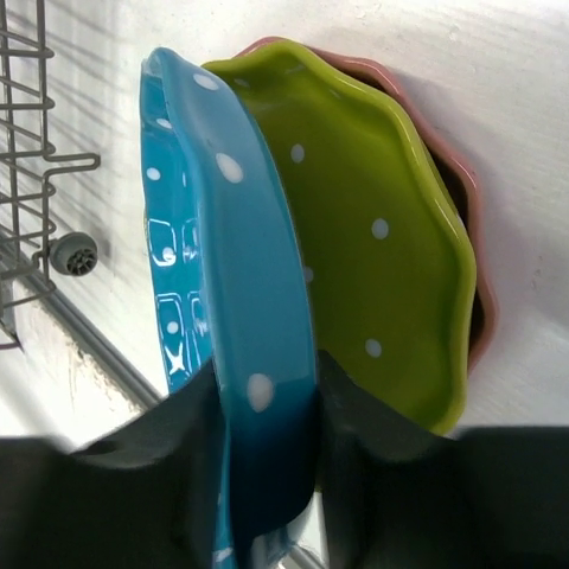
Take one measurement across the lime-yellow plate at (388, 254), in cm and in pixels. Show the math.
Real size ≈ 14.3 cm
Edge pixels: (291, 42), (448, 428)
Size in the image = √((448 - 291)² + (428 - 42)²) = 417 px
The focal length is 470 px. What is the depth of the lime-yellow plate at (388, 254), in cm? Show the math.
Depth = focal length · real size / size in the image = 470 · 14.3 / 417 = 16.1 cm
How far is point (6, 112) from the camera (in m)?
0.399
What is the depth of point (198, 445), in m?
0.082
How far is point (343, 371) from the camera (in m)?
0.119
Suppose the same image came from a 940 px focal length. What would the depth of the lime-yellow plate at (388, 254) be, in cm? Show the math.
Depth = focal length · real size / size in the image = 940 · 14.3 / 417 = 32.2 cm
